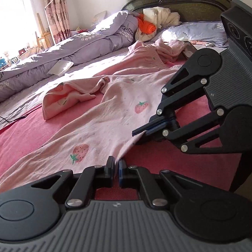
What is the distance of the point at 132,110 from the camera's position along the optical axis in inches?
10.66

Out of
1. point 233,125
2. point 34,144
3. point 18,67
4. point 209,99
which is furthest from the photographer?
point 18,67

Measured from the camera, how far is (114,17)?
1036mm

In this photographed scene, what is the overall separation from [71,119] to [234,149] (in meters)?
0.310

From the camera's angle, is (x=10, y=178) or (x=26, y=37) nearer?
(x=10, y=178)

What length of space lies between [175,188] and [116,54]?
3.327 ft

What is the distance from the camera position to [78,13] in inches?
76.75

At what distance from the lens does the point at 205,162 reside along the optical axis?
0.157 meters

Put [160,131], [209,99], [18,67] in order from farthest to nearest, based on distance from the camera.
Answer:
1. [18,67]
2. [160,131]
3. [209,99]

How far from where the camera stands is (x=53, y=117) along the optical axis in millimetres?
345

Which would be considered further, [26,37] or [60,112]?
[26,37]

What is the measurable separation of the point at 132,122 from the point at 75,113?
0.534ft

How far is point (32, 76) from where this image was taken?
2.577 feet

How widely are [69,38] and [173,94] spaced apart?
113.2 cm

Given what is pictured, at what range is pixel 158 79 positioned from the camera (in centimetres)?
34.2

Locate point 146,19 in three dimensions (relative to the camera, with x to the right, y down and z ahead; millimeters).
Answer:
(209, -1003, 1082)

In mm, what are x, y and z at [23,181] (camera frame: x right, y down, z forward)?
(-160, 89, 174)

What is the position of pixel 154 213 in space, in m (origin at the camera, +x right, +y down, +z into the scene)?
(0.012, 0.036, 0.051)

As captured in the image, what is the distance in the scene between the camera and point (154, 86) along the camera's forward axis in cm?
32.1

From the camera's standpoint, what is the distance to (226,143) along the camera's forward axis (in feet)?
0.350

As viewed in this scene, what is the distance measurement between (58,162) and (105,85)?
0.266 m

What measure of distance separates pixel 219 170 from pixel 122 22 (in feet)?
4.430

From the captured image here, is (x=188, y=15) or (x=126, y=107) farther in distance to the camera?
(x=188, y=15)
